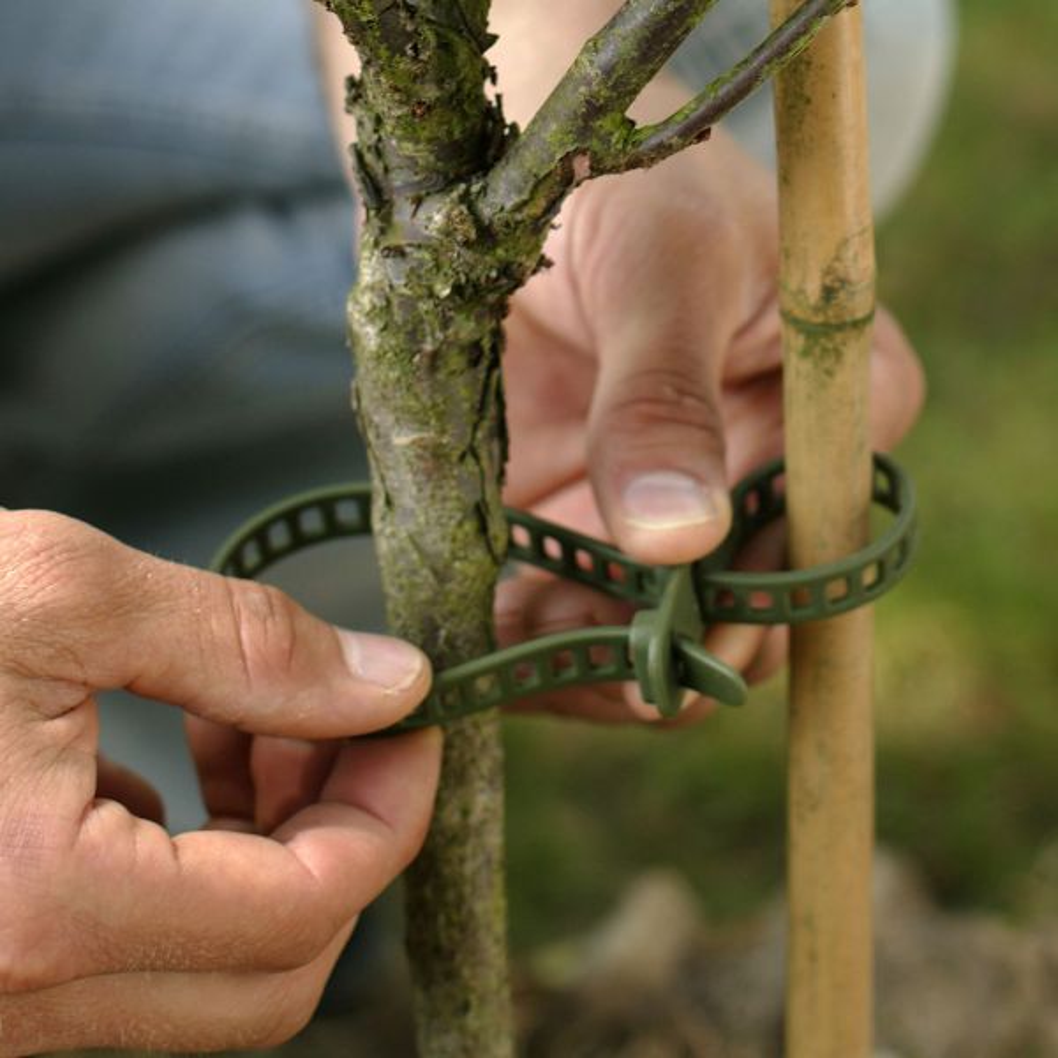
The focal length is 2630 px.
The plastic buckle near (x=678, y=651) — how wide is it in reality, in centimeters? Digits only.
1.2
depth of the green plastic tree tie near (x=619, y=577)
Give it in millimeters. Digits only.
499
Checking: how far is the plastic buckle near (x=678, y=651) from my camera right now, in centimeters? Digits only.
45.6
